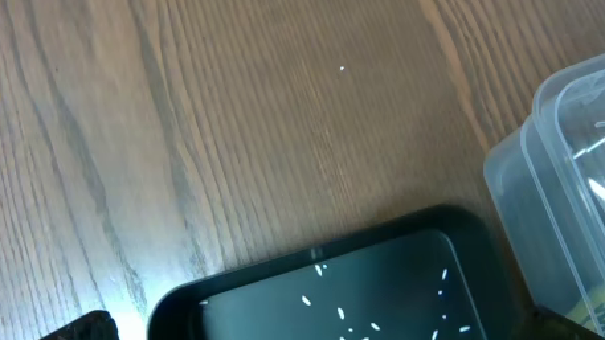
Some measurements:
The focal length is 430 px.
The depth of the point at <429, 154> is 27.5 cm.
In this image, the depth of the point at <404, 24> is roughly 29.5 cm.
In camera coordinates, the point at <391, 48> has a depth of 29.1 cm.
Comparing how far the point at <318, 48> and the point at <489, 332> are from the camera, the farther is the point at <318, 48>.
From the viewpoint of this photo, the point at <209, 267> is 26.5 cm away.
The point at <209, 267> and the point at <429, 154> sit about 15.6 cm from each other.
